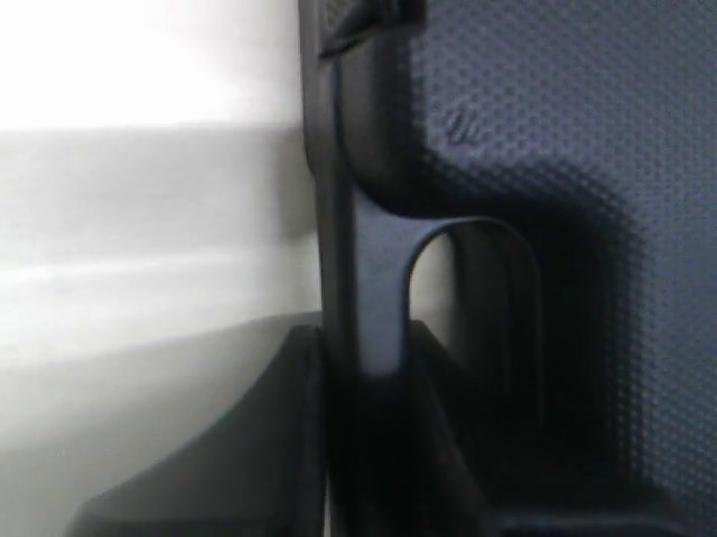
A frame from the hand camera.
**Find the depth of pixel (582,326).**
Looks like 8.6 centimeters.

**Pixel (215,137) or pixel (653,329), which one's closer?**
Pixel (653,329) is nearer the lens.

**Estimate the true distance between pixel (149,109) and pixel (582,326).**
About 9.7 centimeters, straight-line.

